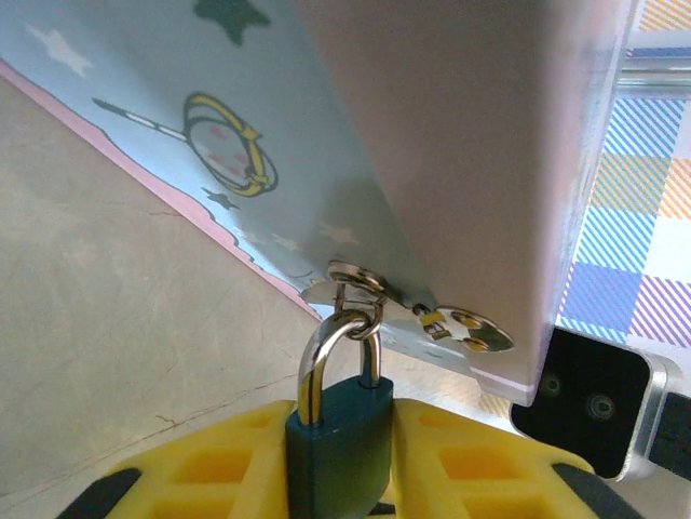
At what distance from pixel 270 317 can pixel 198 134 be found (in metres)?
0.077

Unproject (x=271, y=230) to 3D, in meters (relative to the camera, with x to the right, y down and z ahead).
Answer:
(-0.014, -0.006, 0.085)

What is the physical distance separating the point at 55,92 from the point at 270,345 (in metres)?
0.089

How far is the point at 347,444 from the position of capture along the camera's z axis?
0.078 metres

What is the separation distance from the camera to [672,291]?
585mm

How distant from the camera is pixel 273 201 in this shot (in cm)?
7.1

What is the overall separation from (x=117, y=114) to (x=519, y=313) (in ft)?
0.235

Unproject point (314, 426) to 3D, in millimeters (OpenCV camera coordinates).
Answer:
(-4, 30, 76)

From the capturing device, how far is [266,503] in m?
0.055

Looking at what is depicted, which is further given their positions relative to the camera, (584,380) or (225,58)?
(584,380)

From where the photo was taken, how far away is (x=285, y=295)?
0.133 metres

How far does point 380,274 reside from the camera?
0.266 feet

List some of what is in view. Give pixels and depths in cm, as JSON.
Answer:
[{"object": "pale blue tin", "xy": [464, 162], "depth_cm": 4.3}, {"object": "dark-blue padlock", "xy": [337, 438], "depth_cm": 7.6}]

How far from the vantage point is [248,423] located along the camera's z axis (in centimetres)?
7.8

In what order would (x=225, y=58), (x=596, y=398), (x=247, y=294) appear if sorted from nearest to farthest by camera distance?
(x=225, y=58)
(x=247, y=294)
(x=596, y=398)

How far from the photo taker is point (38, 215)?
0.068 m

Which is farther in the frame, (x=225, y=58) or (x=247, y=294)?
(x=247, y=294)
